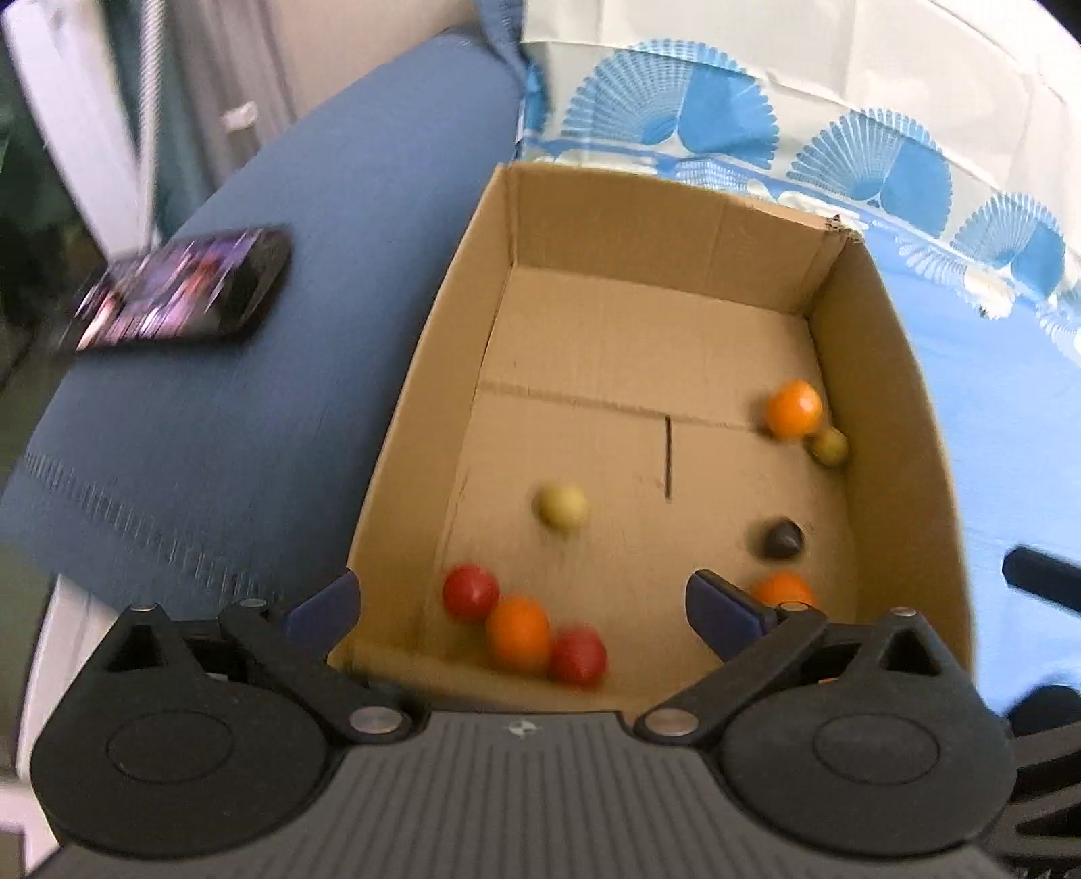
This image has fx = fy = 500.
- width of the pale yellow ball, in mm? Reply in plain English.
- Best guess: 31 mm.
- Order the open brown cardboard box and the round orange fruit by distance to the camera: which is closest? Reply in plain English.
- The open brown cardboard box sits closer.
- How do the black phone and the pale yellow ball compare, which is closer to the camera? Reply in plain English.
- It's the black phone.
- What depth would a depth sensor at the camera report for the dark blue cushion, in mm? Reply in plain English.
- The depth is 210 mm.
